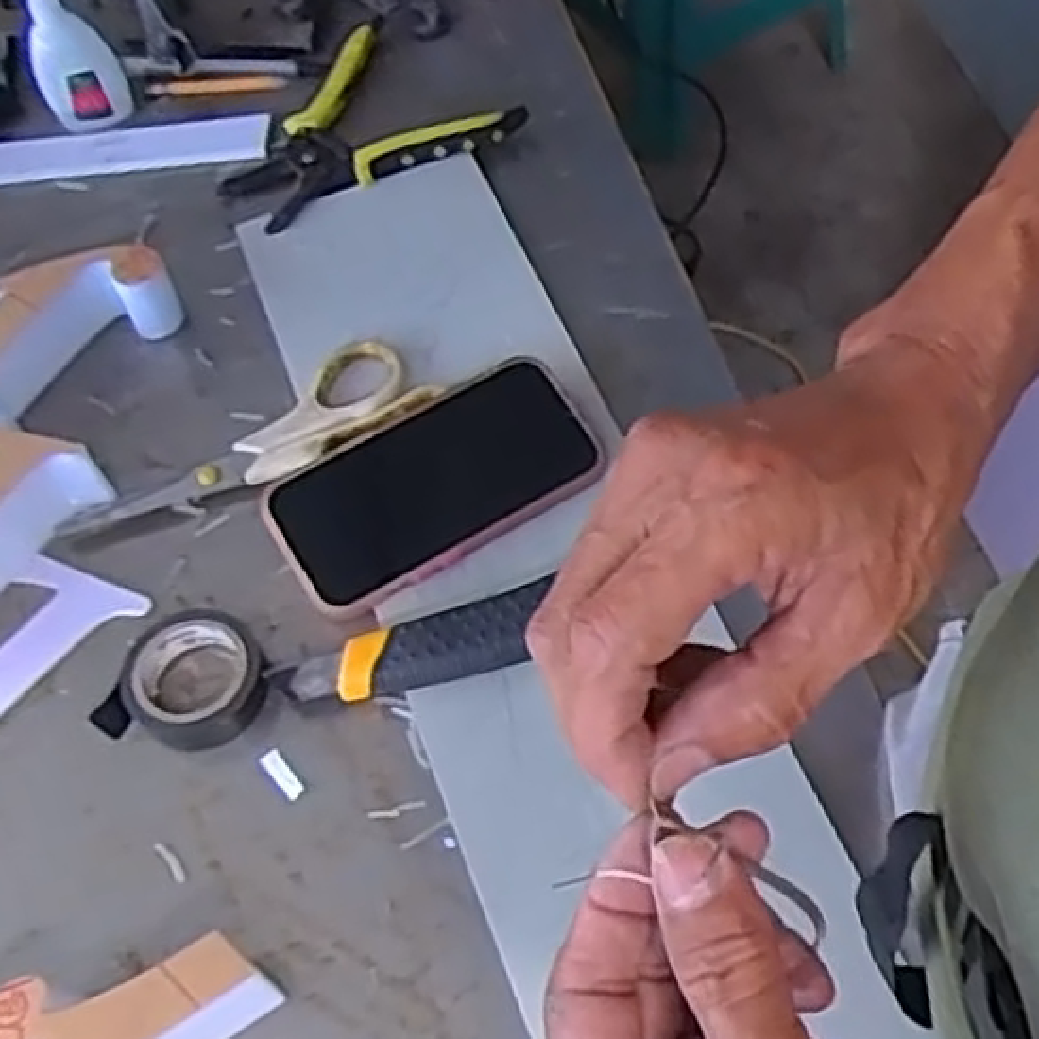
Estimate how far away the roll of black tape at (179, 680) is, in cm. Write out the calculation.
Edges: (91, 712), (259, 712)
Physical size across the line of sight ~ 7.3 cm
Apparent size = 259 - 91 = 168 px
Focal length ~ 1250 px
Distance = focal length * physical size / apparent size = 1250 * 7.3 / 168 = 54.3 cm
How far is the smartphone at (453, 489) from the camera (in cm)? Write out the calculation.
Edges: (289, 566), (574, 408)
Physical size across the line of sight ~ 15.2 cm
Apparent size = sqrt((574 - 289)**2 + (566 - 408)**2) = 326 px
Distance = focal length * physical size / apparent size = 1250 * 15.2 / 326 = 58.3 cm
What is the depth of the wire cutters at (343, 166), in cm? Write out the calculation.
Edges: (374, 24), (223, 199)
Physical size across the line of sight ~ 13.3 cm
Apparent size = sqrt((374 - 223)**2 + (199 - 24)**2) = 231 px
Distance = focal length * physical size / apparent size = 1250 * 13.3 / 231 = 72.0 cm
